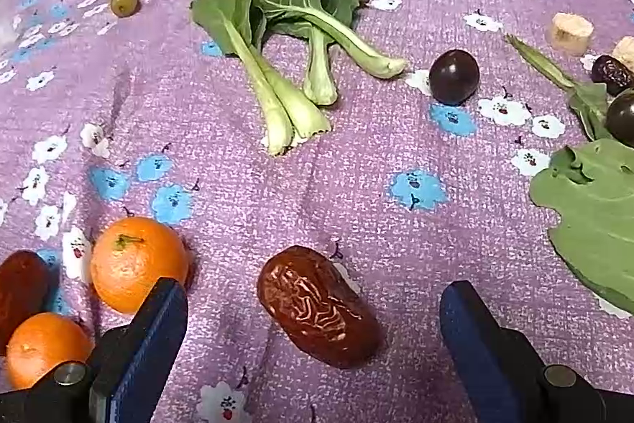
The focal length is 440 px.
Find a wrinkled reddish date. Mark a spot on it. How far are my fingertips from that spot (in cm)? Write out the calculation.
Where the fingertips would meet: at (315, 290), depth ≈ 12.9 cm
Wrinkled reddish date: at (304, 293), depth ≈ 13.2 cm
Forward = object depth - fingertip depth = 13.2 - 12.9 = 0.3 cm
Right of the fingertips ≈ -0.3 cm
Down from the fingertips ≈ 0.2 cm
Total distance = √(forward² + right² + down²) = √(0.3² + (-0.3)² + 0.2²) = 0.5 cm
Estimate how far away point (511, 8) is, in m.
0.283
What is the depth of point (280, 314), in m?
0.132
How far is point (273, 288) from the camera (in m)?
0.136
